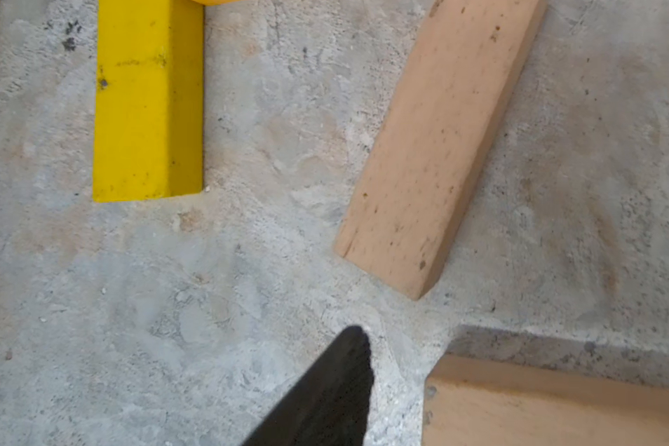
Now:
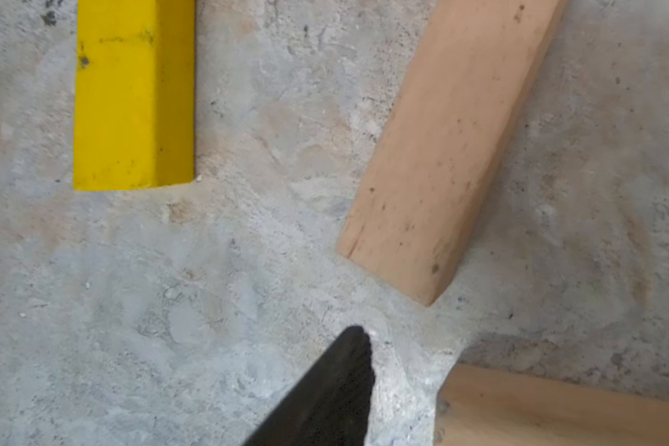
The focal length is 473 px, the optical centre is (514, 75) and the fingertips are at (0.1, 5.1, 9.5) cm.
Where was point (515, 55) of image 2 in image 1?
[493, 71]
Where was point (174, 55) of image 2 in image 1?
[185, 76]
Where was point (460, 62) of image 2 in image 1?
[443, 78]
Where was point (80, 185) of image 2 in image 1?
[98, 197]
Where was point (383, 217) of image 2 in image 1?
[375, 220]
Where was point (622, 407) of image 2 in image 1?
[594, 390]
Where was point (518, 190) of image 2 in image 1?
[499, 193]
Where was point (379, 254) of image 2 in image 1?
[372, 253]
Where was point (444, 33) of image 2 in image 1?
[429, 52]
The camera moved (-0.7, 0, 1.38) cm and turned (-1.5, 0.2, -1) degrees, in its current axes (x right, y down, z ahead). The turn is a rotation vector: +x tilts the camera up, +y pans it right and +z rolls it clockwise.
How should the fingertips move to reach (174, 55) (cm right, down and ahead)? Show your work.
Same point in image 1: (185, 76)
Lens distortion: small
Without the rotation = (185, 76) rotated by (1.5, -0.2, 1) degrees = (183, 58)
Shift in x = 183 - 174 = 9 px, too small to triangulate
Estimated depth ≈ 14.8 cm
Right of the camera = (x - centre x) * depth / focal length = (174 - 514) * 14.8 / 473 = -10.6 cm
Down from the camera = (y - centre y) * depth / focal length = (55 - 75) * 14.8 / 473 = -0.6 cm
Offset = (right, down, depth) - fingertips = (-10.6, -0.6, 14.8) - (0.1, 5.1, 9.5) = (-10.7, -5.7, 5.3) cm
Would closing now pinch that exact spot? no
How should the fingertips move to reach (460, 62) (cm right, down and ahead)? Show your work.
Same point in image 1: (443, 78)
Lens distortion: small
Without the rotation = (443, 78) rotated by (1.5, -0.2, 1) degrees = (441, 64)
Shift in x = 441 - 460 = -19 px
Pixels from centre = 441 - 514 = -73 px
Depth = (focal length * move right - pixels from centre * move ahead) / shift = (473 * (-0.7) - (-73) * 1.38) / (-19) = (-331.1 - (-100.74)) / (-19) = -230.36 / (-19) = 12.1 cm
Right of the camera = (x - centre x) * depth / focal length = (460 - 514) * 12.1 / 473 = -1.4 cm
Down from the camera = (y - centre y) * depth / focal length = (62 - 75) * 12.1 / 473 = -0.3 cm
Offset = (right, down, depth) - fingertips = (-1.4, -0.3, 12.1) - (0.1, 5.1, 9.5) = (-1.5, -5.4, 2.6) cm
Would closing now pinch that exact spot? no
